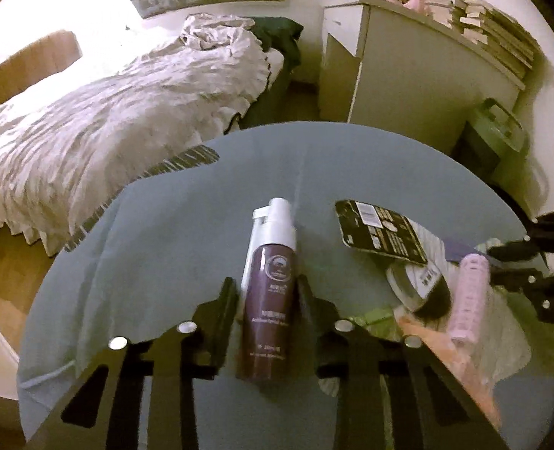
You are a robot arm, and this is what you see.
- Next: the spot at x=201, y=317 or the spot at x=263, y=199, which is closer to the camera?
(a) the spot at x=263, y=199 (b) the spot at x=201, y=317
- (b) the spot at x=201, y=317
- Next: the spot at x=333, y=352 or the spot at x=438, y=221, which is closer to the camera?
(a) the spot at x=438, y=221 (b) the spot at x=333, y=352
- (b) the spot at x=333, y=352
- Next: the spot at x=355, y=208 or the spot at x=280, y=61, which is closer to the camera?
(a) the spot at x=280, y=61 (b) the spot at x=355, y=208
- (b) the spot at x=355, y=208
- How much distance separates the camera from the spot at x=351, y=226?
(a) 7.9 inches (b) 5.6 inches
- (b) 5.6 inches
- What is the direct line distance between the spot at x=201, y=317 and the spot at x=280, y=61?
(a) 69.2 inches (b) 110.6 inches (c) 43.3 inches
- (c) 43.3 inches
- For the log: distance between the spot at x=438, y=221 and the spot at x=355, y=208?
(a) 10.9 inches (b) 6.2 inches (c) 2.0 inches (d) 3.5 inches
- (d) 3.5 inches
